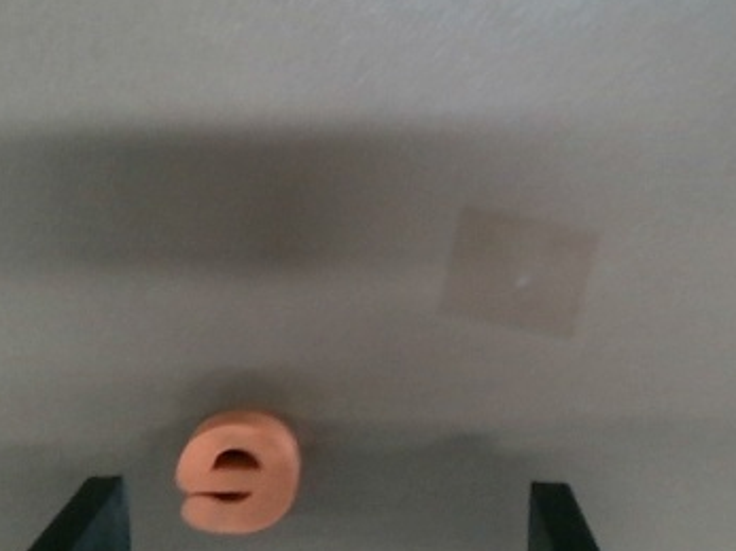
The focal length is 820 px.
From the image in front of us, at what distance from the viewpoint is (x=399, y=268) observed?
0.572 ft

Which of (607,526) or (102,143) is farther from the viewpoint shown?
(607,526)

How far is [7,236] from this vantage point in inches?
6.82

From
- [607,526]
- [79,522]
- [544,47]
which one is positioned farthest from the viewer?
[607,526]

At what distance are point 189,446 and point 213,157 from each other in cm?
6.1

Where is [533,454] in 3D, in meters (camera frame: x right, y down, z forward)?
(0.037, 0.040, 0.185)

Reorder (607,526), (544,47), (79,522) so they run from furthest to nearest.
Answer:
(607,526) > (544,47) > (79,522)

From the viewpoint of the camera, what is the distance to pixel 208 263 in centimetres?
17.5

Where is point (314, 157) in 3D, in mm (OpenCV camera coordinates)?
(-11, -25, 169)

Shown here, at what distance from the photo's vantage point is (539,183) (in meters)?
0.169

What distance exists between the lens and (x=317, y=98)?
6.51 inches

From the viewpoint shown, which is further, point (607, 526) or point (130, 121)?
point (607, 526)

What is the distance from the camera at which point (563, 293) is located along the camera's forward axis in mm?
176

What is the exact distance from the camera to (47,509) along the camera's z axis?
189 mm

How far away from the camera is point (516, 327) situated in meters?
0.178

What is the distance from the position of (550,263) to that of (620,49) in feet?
0.153

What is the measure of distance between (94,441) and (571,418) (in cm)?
10.5

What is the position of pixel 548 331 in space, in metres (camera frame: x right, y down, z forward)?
(0.039, 0.012, 0.178)

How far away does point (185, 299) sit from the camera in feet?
0.580

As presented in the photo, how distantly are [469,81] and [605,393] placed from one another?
74 mm

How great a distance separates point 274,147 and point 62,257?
5.1 cm

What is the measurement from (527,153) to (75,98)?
3.67 inches

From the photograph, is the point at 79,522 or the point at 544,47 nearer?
the point at 79,522
